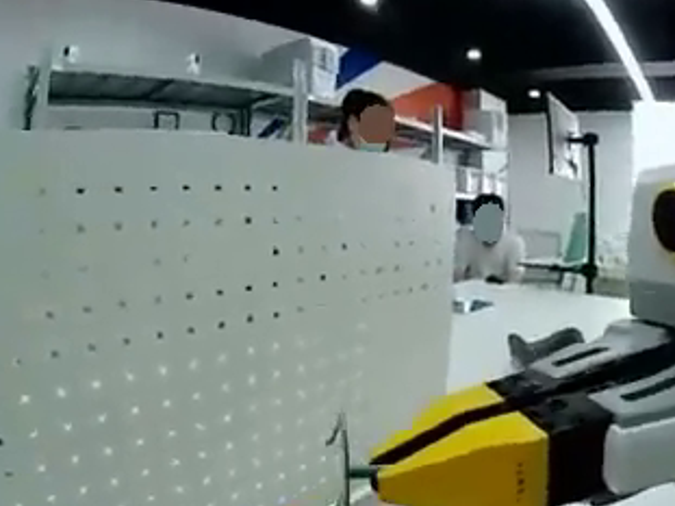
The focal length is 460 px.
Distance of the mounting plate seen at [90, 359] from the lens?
10.4 inches.
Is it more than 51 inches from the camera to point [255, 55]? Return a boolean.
True
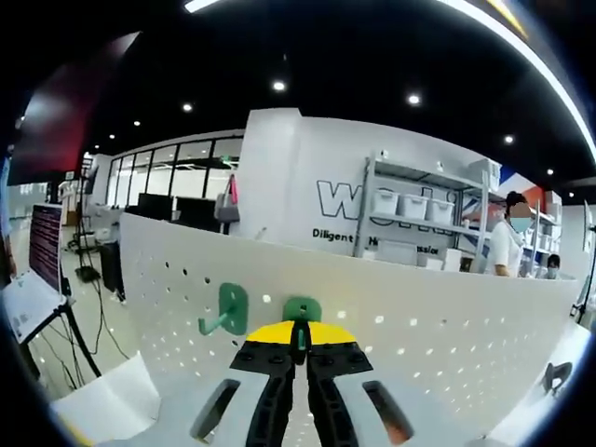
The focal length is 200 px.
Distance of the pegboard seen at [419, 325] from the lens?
4.2 inches.
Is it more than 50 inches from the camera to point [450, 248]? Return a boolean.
True
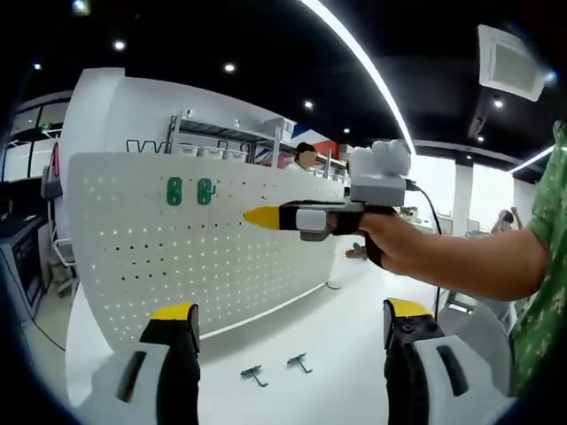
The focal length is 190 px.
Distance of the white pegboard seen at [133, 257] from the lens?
8.4 inches.
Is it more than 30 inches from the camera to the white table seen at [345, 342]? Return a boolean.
False
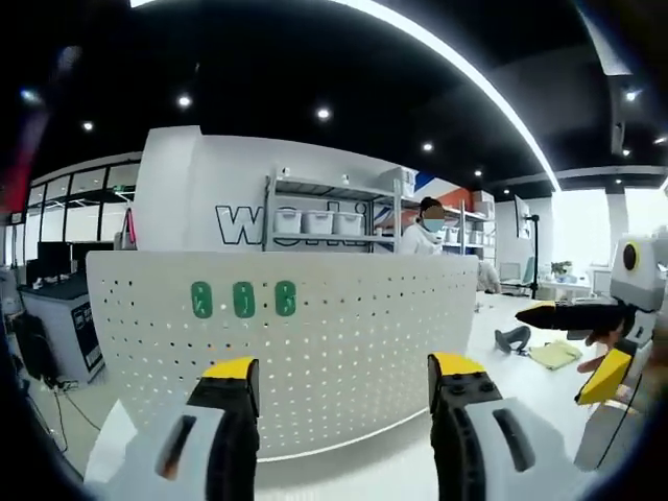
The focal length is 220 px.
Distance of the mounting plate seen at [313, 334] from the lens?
11.0 inches.
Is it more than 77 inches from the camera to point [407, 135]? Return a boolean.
True
